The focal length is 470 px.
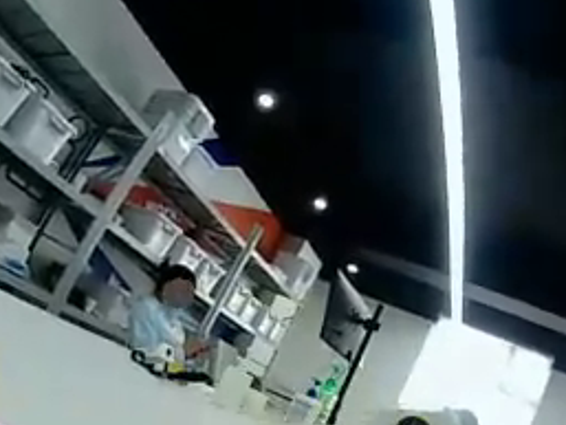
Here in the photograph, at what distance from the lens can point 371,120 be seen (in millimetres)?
3444

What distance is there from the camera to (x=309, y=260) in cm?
545.3

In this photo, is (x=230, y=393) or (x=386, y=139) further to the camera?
(x=386, y=139)

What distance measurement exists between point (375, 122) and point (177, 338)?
7.020 ft

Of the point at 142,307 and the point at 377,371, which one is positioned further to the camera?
the point at 377,371

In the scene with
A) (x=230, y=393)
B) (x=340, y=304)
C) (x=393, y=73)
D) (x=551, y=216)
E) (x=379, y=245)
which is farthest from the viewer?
(x=379, y=245)

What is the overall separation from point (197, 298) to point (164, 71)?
1800 mm

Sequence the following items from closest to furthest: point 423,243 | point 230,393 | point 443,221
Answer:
point 230,393 < point 443,221 < point 423,243

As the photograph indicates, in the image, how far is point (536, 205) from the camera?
128.72 inches

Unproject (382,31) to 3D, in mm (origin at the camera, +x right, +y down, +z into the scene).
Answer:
(556, -1113, 2625)

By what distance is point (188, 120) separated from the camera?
9.714 ft

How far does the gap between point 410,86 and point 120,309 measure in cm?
242.1

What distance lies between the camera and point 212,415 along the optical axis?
965 millimetres

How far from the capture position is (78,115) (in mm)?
2821

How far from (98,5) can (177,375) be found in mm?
2640

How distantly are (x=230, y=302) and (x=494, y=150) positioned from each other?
2.521 meters

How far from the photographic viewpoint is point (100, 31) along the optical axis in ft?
9.334

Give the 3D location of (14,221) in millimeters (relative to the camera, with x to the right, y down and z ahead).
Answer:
(-1480, -28, 2265)

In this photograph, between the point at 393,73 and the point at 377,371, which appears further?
the point at 377,371

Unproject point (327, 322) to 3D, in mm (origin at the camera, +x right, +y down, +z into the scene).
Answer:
(203, 510, 2111)

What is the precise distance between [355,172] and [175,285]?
232.7 centimetres

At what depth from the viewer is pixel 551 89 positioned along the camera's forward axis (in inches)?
90.63

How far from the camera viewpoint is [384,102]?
3190 millimetres
